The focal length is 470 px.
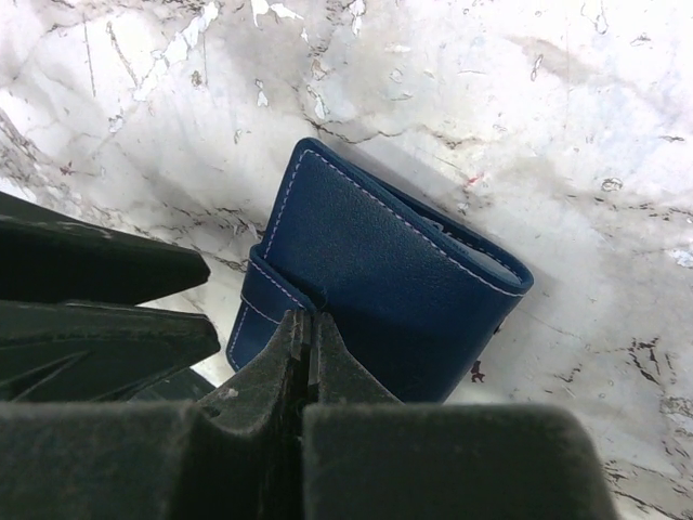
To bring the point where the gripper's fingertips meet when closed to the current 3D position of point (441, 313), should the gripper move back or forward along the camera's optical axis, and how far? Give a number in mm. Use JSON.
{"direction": "back", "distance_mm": 23}

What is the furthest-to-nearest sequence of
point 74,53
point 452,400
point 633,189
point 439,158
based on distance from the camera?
point 74,53 → point 452,400 → point 439,158 → point 633,189

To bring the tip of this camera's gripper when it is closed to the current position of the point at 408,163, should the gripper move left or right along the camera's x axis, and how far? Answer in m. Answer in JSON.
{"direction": "right", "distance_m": 0.028}

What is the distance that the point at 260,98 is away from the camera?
154 mm

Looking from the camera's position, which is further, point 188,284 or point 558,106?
point 188,284

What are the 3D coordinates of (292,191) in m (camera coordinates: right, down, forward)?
(-0.016, -0.020, 0.139)

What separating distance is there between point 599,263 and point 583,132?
0.107 feet

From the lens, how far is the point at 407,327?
13.3 cm

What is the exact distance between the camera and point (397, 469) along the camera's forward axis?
31 millimetres

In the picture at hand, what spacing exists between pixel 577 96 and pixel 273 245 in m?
0.092

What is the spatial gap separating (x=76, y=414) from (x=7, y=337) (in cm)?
9.3

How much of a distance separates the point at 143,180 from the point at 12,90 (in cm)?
10.4

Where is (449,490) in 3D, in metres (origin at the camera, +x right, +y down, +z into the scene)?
(0.007, 0.015, 0.030)

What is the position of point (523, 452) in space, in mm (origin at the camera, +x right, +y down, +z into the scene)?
(12, 13, 32)

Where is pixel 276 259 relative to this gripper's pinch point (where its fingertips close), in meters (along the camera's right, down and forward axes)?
(-0.012, -0.020, 0.001)

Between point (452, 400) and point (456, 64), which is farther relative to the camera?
point (452, 400)

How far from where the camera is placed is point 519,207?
4.84 inches

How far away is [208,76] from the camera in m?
0.162

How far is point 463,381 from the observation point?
15.3 cm

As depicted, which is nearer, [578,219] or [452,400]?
[578,219]

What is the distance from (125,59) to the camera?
0.596 ft

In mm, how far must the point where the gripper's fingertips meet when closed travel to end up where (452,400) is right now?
53

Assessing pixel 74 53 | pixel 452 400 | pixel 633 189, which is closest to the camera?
pixel 633 189

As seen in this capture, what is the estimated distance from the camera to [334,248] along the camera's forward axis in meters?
0.138

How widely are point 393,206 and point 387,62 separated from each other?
4.0 centimetres

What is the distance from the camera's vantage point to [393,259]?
128mm

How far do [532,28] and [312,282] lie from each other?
0.088m
